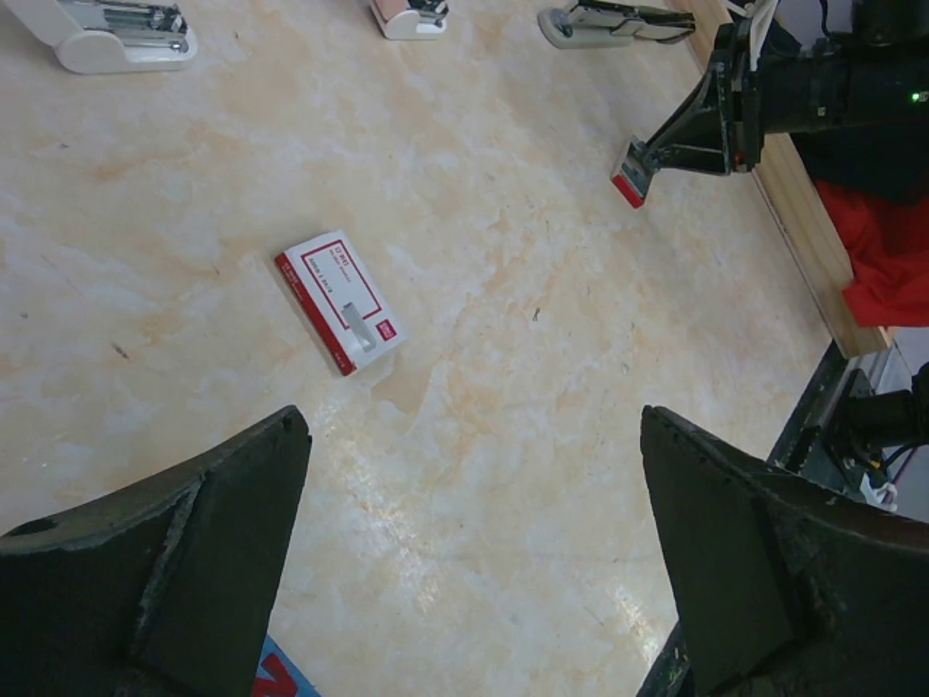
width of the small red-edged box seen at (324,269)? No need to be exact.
0.04 m, roughly.
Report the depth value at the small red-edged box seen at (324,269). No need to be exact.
I'd say 0.28 m.
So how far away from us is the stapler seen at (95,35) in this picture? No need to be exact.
0.24 m, roughly.
